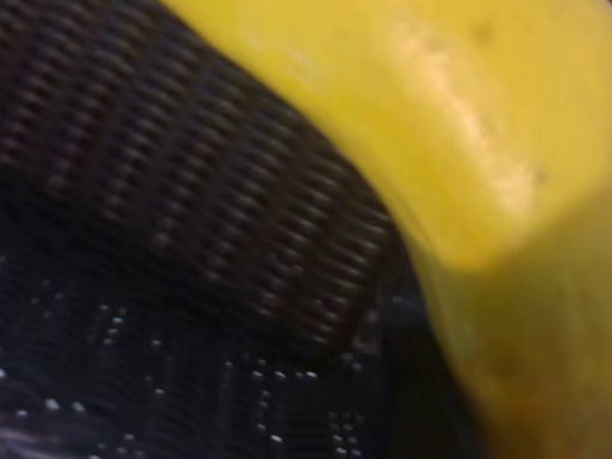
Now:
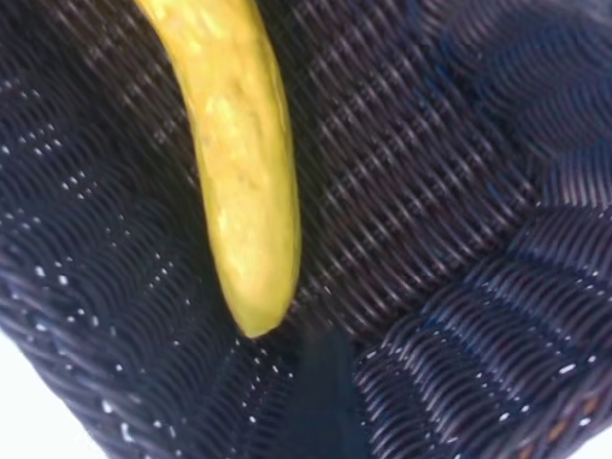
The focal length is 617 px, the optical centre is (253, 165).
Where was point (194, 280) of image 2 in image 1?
[156, 316]
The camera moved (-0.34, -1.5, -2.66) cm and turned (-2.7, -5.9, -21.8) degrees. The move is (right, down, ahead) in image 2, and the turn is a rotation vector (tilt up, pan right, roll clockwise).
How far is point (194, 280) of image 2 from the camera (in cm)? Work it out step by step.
In image 1: (156, 316)
Lens distortion: small
Corrected for the turn = (156, 316) rotated by (2.7, 5.9, 21.8) degrees = (177, 250)
Disparity in y = 250 − 280 = -30 px
Pixels from centre = 250 − 165 = 85 px
Depth = (focal length × move down − pixels from centre × move ahead) / disparity = (617 × (-1.5) − 85 × (-2.66)) / (-30) = (-925.5 − (-226.1)) / (-30) = -699.4 / (-30) = 23.3 cm
